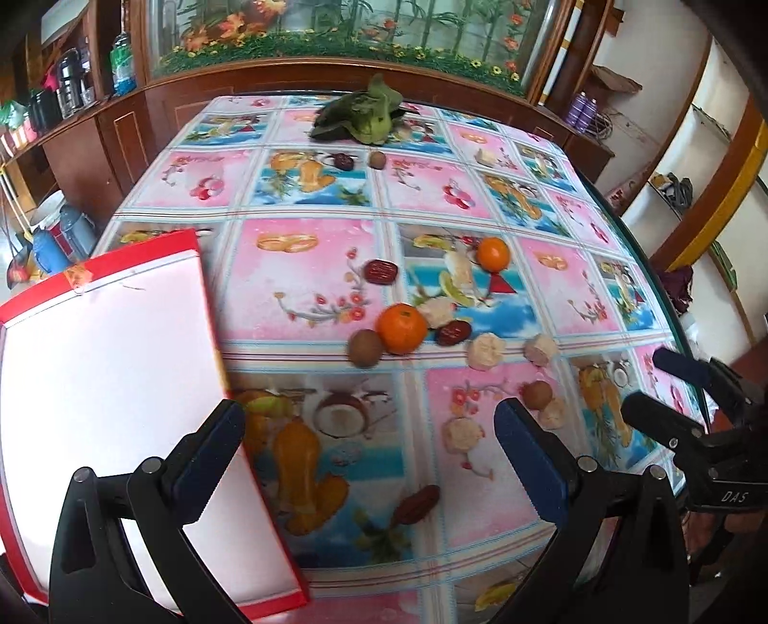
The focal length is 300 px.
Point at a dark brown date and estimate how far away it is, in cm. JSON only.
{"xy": [377, 271], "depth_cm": 22.6}
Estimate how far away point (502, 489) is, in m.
0.160
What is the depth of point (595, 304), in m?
0.275
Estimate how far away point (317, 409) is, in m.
0.176
